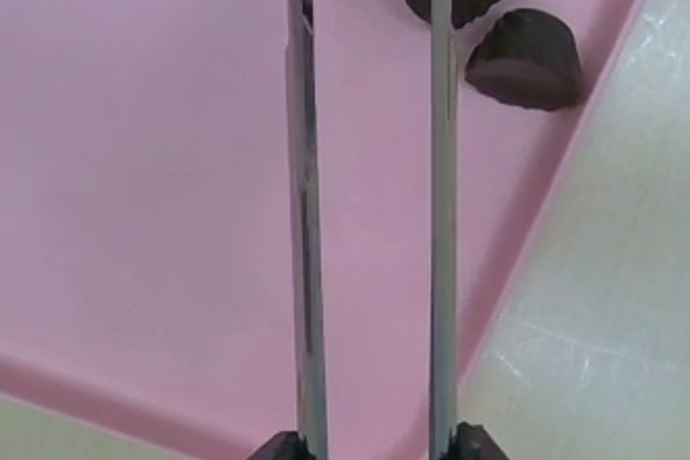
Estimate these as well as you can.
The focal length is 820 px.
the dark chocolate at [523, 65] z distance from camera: 20.3cm
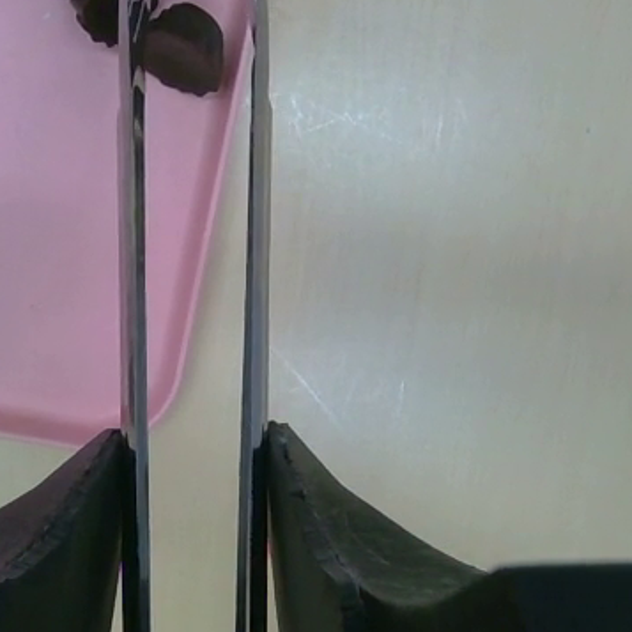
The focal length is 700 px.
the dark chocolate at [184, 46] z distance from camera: 21.5cm
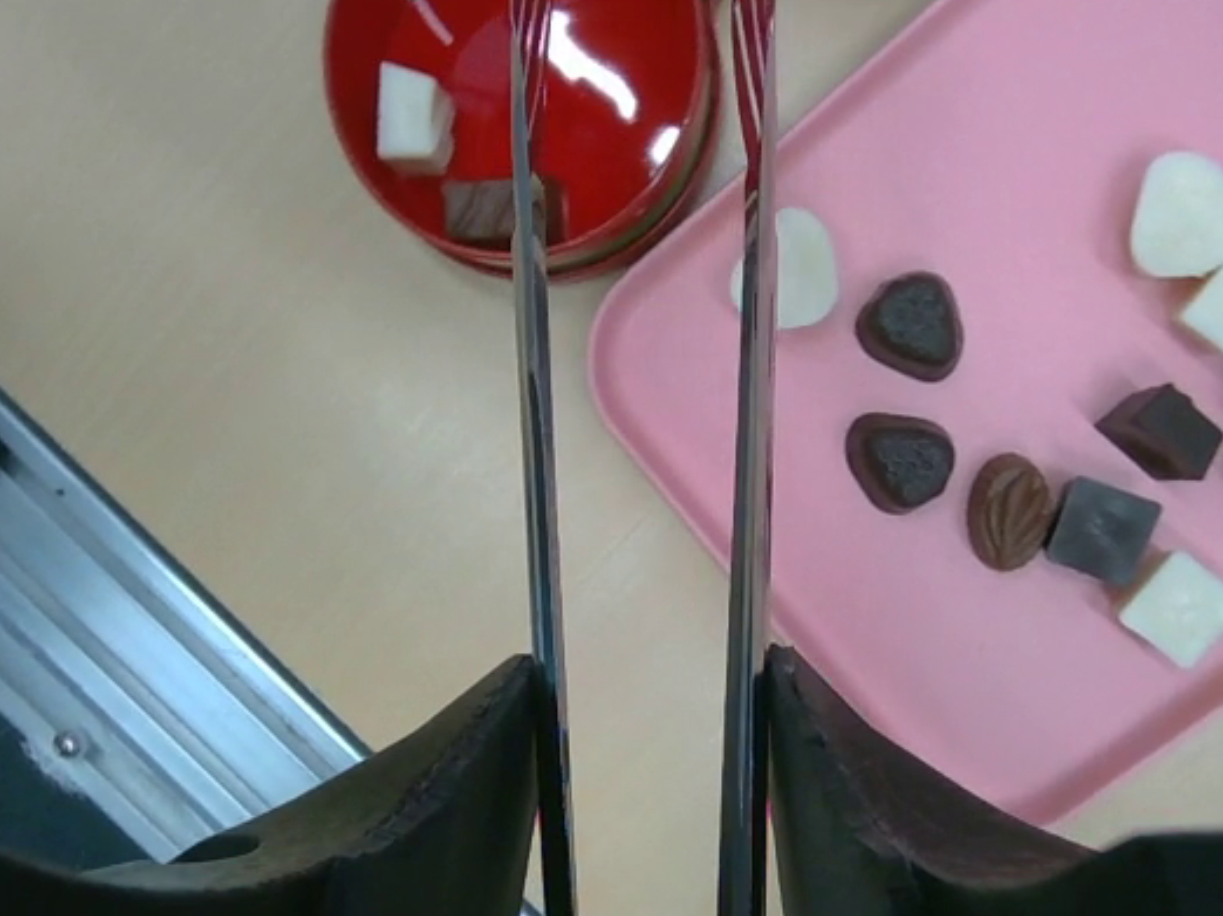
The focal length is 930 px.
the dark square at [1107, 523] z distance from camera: 26.8cm
